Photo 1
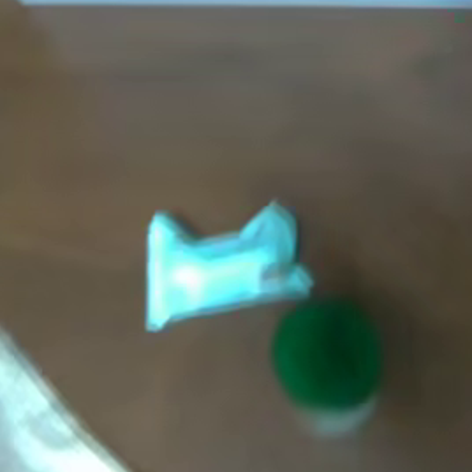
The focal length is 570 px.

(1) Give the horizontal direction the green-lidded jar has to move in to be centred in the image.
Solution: left
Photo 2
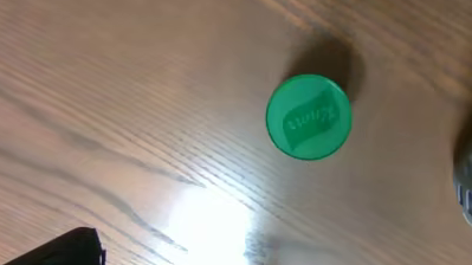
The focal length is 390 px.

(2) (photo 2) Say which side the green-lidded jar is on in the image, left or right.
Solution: right
